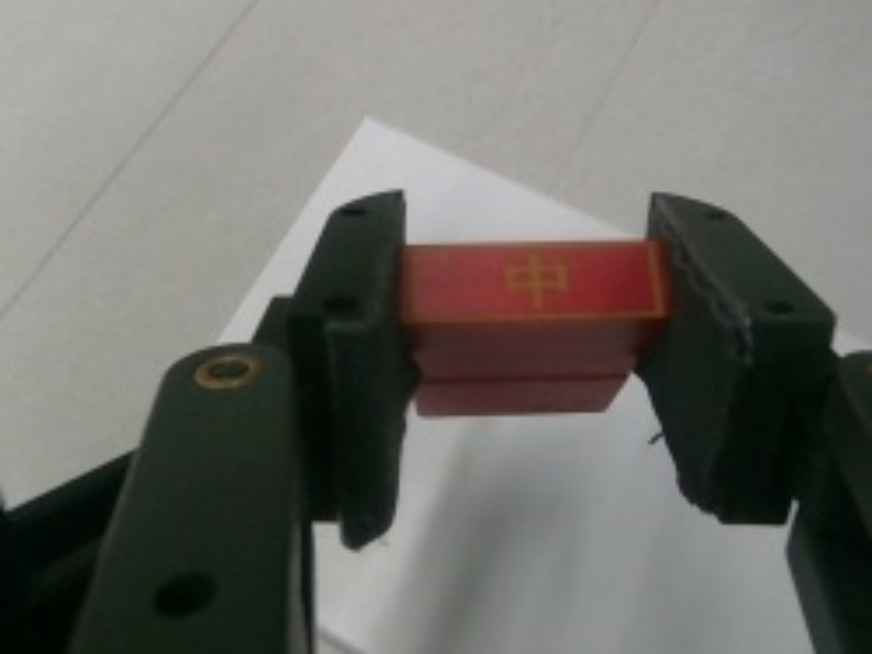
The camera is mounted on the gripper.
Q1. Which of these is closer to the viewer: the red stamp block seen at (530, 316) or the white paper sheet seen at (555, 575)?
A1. The red stamp block

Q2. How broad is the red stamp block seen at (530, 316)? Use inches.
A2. 1.3 inches

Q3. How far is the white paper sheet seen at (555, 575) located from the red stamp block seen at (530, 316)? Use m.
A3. 0.071 meters

